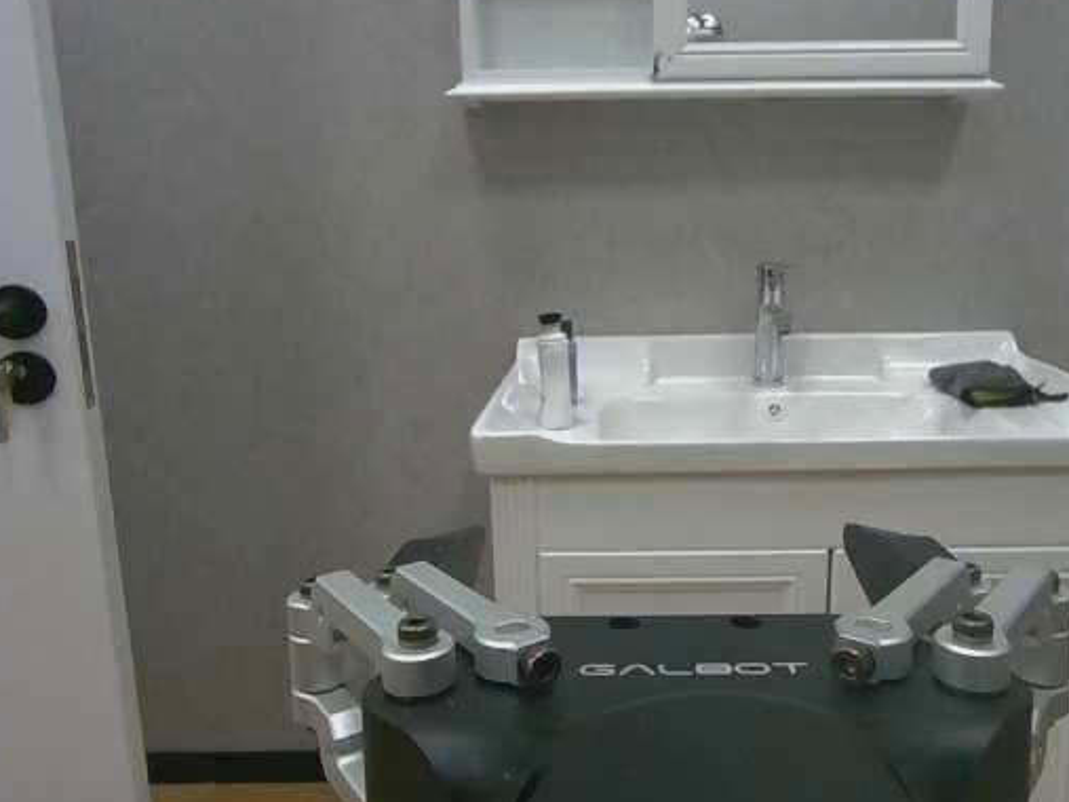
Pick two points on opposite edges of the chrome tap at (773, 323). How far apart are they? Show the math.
Real span: about 18.4 cm
Edges: (769, 385), (777, 267)
Span in pixels = sqrt((777 - 769)^2 + (385 - 267)^2) = 118 px
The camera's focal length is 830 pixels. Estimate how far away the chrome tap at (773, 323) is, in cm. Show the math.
Distance from the camera = focal length * real span / span in pixels = 830 * 18.4 / 118 = 129.4 cm
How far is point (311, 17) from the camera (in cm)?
126.3
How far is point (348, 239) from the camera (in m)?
1.324
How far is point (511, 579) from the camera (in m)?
0.939
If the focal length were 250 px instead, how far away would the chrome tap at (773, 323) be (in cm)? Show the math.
Distance from the camera = focal length * real span / span in pixels = 250 * 18.4 / 118 = 39.0 cm
